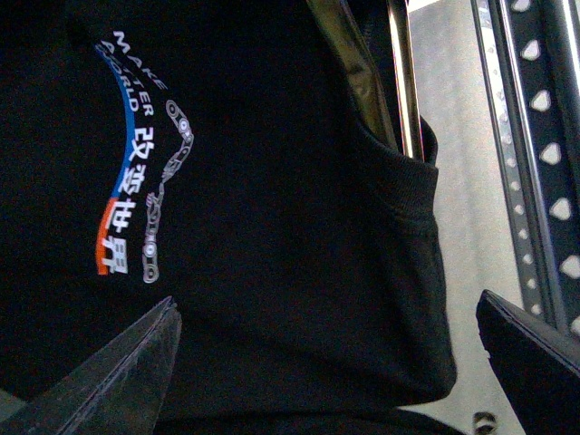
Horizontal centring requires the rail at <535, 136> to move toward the left.
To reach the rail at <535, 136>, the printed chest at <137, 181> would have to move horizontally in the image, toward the right.
